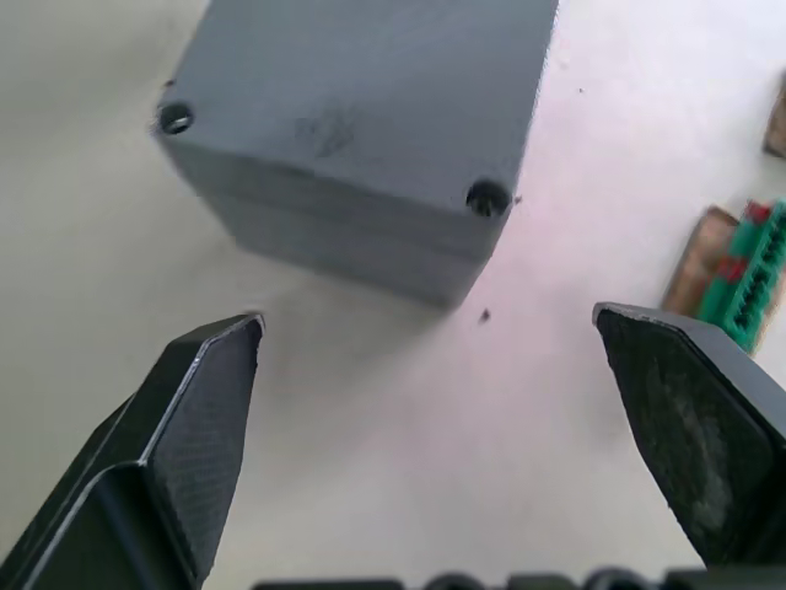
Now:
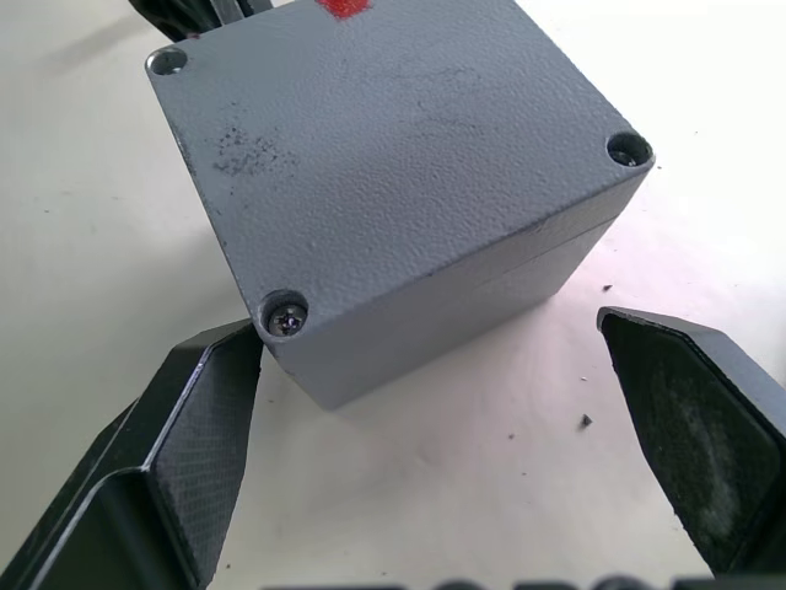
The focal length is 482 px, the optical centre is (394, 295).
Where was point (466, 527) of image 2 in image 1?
[382, 387]
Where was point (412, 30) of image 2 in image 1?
out of view
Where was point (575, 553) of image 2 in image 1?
[473, 408]
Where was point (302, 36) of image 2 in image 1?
out of view
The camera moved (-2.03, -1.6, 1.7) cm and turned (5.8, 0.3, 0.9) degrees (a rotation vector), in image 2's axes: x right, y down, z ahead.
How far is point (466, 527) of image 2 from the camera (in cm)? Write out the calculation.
In image 1: (382, 387)
Lens distortion: small
Corrected for the turn = (382, 387) rotated by (-5.8, -0.3, -0.9) degrees = (381, 439)
Disparity in y = 439 − 527 = -88 px
Pixels from centre = 439 − 295 = 144 px
Depth = (focal length × move down − pixels from centre × move ahead) ÷ disparity = (482 × (-1.6) − 144 × 1.7) ÷ (-88) = (-771.2 − 244.8) ÷ (-88) = -1016 ÷ (-88) = 11.5 cm
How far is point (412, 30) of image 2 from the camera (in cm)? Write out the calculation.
In image 1: out of view, so can't triangulate
Depth by eye ≈ 10.0 cm
